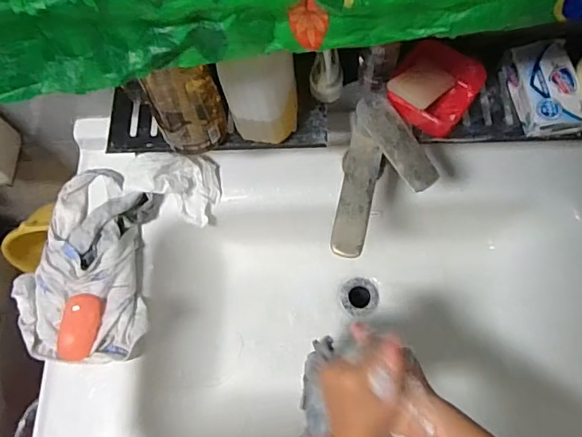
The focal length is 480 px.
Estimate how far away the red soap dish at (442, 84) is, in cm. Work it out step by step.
Edges: (457, 50), (408, 125)
Physical size ≈ 9.7 cm
Apparent size = √((457 − 408)² + (125 − 50)²) = 90 px
Depth = focal length × physical size / apparent size = 480 × 9.7 / 90 = 51.7 cm
